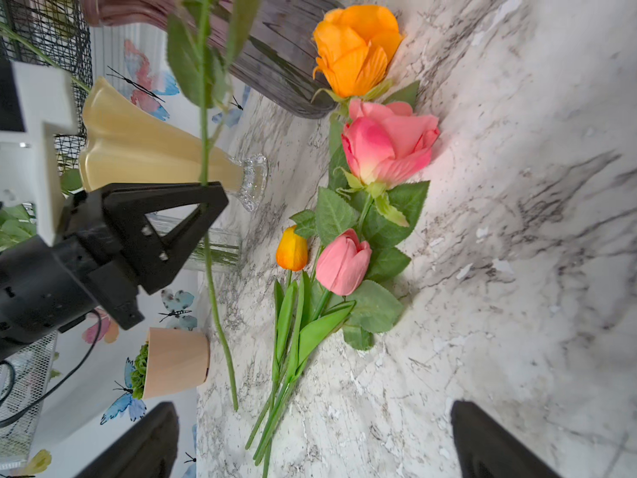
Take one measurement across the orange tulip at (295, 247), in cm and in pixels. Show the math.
Real span ≈ 3.5 cm
Opposite edges: (288, 269), (299, 235)
Span in the image = √((299 − 288)² + (269 − 235)²) = 36 px
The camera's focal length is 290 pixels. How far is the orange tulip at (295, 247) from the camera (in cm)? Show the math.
Distance = focal length × real span / span in the image = 290 × 3.5 / 36 = 28.2 cm
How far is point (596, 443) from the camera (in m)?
0.12
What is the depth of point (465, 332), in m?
0.17
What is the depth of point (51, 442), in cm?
61.4
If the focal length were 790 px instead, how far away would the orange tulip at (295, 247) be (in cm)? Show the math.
Distance = focal length × real span / span in the image = 790 × 3.5 / 36 = 76.8 cm
